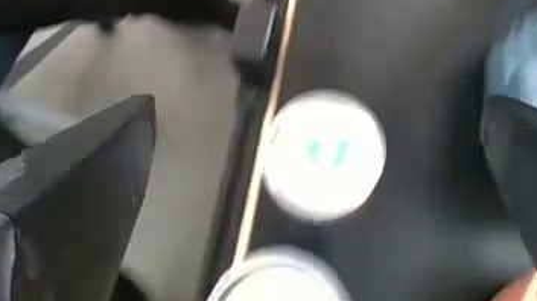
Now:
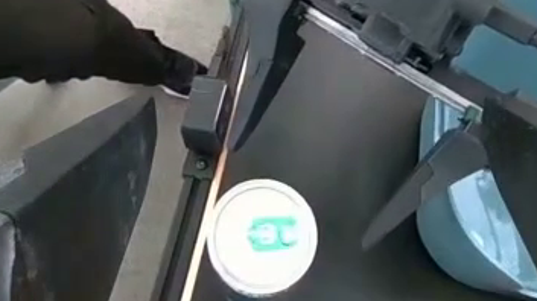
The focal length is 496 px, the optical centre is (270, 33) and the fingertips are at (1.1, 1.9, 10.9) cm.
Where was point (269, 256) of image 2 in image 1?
[331, 176]
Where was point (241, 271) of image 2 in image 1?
[299, 197]
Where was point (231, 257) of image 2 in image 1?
[288, 183]
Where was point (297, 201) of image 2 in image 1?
[360, 111]
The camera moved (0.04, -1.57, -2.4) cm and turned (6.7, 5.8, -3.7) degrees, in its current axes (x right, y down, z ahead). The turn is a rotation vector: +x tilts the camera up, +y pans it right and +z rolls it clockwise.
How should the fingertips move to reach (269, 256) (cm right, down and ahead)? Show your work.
In image 1: (331, 176)
Lens distortion: small, but the point shifts too little to triangulate reliably
Estimated depth ~ 22.9 cm
Right of the camera = (x - centre x) * depth / focal length = (269 - 270) * 22.9 / 496 = 0.0 cm
Down from the camera = (y - centre y) * depth / focal length = (256 - 33) * 22.9 / 496 = 10.3 cm
From the fingertips = (right, down, depth) - fingertips = (0.0, 10.3, 22.9) - (1.1, 1.9, 10.9) = (-1.1, 8.4, 12.0) cm
Between the fingers? no
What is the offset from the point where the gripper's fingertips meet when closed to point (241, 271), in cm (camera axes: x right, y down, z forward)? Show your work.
In image 1: (299, 197)
Lens distortion: small
Corrected for the turn = (299, 197) rotated by (-6.7, -5.8, 3.7) degrees = (236, 264)
Shift in y = 264 - 271 = -7 px, too small to triangulate
Estimated depth ~ 22.5 cm
Right of the camera = (x - centre x) * depth / focal length = (241 - 270) * 22.5 / 496 = -1.3 cm
Down from the camera = (y - centre y) * depth / focal length = (271 - 33) * 22.5 / 496 = 10.8 cm
From the fingertips = (right, down, depth) - fingertips = (-1.3, 10.8, 22.5) - (1.1, 1.9, 10.9) = (-2.4, 8.9, 11.6) cm
Between the fingers? no
